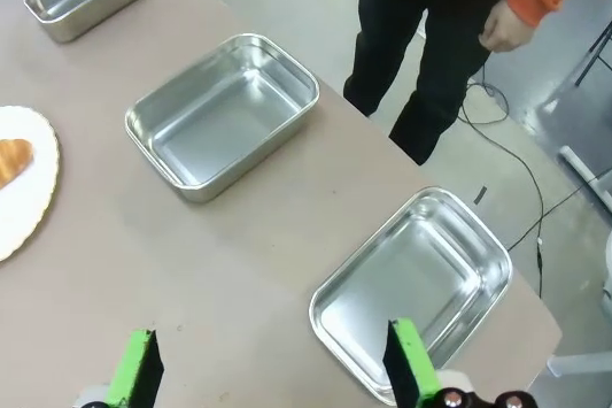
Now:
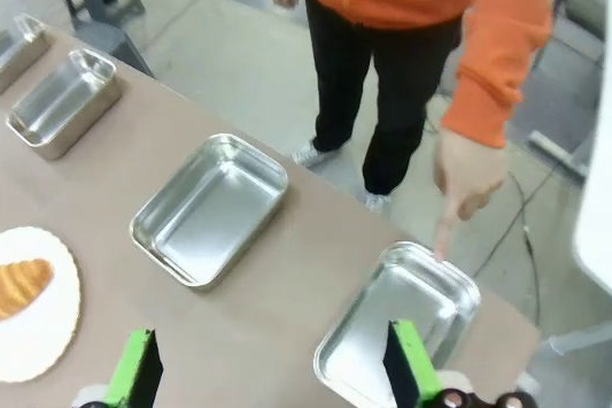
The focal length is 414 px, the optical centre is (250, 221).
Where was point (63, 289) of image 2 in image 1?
[40, 175]
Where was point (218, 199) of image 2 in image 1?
[234, 107]
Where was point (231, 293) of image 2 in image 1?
[227, 211]
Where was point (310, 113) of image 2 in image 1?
[344, 74]
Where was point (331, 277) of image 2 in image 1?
[346, 216]
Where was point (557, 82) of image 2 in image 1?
[597, 105]
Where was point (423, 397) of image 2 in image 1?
on the gripper
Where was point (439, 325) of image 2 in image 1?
[458, 300]
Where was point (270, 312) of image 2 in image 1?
[268, 241]
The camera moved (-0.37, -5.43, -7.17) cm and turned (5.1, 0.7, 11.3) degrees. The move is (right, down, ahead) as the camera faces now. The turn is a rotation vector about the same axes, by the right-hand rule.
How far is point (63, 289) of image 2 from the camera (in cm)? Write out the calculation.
Same point in image 1: (40, 175)
Lens distortion: too large to triangulate
Estimated depth ≈ 50.5 cm
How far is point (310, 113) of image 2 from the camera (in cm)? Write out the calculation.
Same point in image 1: (344, 74)
Lens distortion: too large to triangulate
Estimated depth ≈ 169.8 cm
